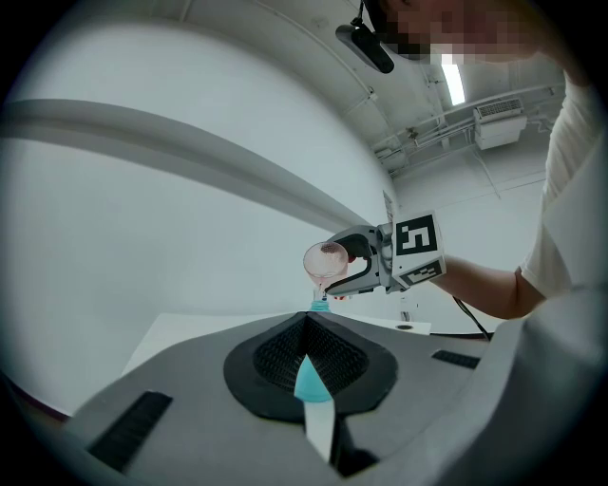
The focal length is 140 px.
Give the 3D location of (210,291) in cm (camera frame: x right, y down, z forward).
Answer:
(-40.2, 21.4, 53.7)

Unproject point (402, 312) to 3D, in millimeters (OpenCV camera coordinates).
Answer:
(1581, 1135, 1900)

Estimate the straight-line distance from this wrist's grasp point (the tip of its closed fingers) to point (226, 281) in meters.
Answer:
0.61

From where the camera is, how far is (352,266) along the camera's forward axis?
1.27m

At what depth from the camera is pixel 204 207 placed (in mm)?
579

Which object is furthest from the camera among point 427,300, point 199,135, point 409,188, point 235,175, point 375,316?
point 409,188

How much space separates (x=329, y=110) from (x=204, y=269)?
1.98m

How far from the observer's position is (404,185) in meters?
2.43

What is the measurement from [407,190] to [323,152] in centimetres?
234.8

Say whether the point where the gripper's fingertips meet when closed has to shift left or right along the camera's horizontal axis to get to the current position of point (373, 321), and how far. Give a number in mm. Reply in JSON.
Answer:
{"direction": "right", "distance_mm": 295}

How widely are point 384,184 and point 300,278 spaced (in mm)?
2083

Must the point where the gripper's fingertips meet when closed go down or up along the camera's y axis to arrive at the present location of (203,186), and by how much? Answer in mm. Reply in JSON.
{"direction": "up", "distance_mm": 323}

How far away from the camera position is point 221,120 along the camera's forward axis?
1.673 ft

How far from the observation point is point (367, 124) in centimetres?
169.4

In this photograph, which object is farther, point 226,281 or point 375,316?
point 375,316

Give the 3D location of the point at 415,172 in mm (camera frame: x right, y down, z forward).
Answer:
(2228, -1402, 2262)

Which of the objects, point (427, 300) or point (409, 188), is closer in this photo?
point (427, 300)

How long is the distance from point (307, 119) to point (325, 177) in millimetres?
583

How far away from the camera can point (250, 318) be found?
533 millimetres

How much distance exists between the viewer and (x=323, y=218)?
1.11m

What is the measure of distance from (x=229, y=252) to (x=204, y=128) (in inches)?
22.92

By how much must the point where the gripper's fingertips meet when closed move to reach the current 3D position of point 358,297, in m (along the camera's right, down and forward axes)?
(0.508, 0.469, 1.144)

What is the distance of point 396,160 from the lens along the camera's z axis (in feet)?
7.27

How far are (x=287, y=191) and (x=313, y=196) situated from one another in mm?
177

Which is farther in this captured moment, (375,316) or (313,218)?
(375,316)

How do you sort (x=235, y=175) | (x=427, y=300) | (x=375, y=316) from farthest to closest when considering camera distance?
1. (x=427, y=300)
2. (x=375, y=316)
3. (x=235, y=175)

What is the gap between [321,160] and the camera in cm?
96.6
